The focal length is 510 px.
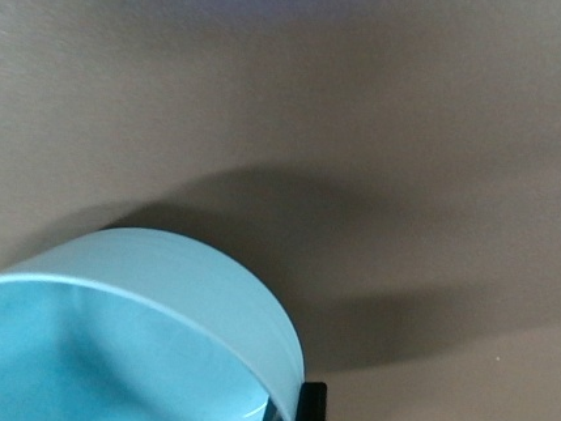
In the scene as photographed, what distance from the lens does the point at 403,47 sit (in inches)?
5.48

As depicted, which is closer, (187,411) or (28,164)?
(28,164)

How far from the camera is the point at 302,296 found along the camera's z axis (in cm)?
18.3

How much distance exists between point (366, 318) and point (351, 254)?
0.092ft

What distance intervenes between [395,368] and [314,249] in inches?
2.38

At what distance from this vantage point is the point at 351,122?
5.99 inches

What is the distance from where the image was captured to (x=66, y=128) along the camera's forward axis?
6.65 inches

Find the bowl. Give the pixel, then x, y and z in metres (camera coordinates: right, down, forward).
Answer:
[107, 362], at (-0.065, 0.058, 0.197)

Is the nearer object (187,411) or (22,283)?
(22,283)

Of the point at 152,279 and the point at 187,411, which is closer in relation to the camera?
the point at 152,279

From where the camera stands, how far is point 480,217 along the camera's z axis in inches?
6.19

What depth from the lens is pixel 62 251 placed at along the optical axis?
0.148m

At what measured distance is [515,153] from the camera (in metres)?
0.146

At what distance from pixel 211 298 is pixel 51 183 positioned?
0.080 m

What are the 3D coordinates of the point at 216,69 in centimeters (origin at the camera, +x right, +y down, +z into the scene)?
(-1.8, -4.1, 15.2)

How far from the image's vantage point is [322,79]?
148mm

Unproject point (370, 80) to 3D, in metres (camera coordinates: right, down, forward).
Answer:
(0.026, -0.038, 0.145)

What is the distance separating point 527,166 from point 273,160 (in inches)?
3.08
